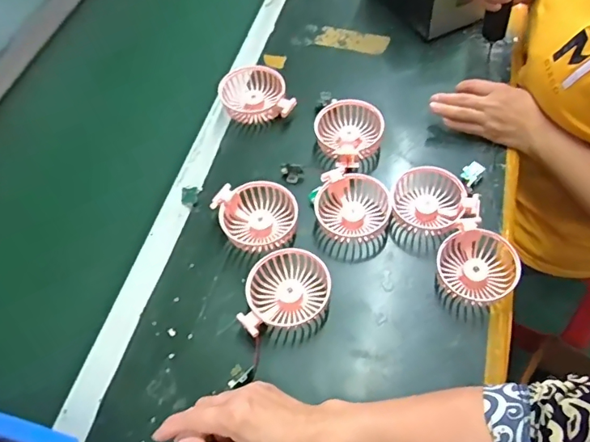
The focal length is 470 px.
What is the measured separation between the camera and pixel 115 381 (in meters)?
0.506

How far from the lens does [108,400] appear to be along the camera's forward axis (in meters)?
0.496

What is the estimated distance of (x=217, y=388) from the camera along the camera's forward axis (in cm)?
48.7

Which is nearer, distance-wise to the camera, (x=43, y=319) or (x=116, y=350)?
(x=116, y=350)

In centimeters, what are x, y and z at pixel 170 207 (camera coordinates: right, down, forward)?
(-15.5, -1.5, 63.1)

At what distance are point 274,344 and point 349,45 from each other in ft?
1.605

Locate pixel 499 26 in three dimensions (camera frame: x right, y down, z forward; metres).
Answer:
(0.285, -0.269, 0.652)

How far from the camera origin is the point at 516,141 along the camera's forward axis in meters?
0.600

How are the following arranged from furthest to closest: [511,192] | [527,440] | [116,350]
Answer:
1. [511,192]
2. [116,350]
3. [527,440]

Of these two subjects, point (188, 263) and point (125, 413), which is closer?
point (125, 413)

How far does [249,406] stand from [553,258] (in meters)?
0.534

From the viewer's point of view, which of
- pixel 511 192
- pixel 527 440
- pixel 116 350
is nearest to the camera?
pixel 527 440

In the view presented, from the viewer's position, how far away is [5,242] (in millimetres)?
743

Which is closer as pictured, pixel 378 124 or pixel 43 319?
pixel 378 124

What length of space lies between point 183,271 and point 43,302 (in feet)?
0.962

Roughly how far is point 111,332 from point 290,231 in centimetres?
22.7

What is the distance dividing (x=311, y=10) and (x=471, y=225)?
19.35 inches

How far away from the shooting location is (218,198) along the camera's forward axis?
22.68 inches

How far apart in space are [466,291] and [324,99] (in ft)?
1.114

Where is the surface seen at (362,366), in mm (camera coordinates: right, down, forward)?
(71, 152, 478)

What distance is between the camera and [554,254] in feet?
2.246

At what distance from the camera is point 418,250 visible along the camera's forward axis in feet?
1.837

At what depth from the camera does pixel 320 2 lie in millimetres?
824
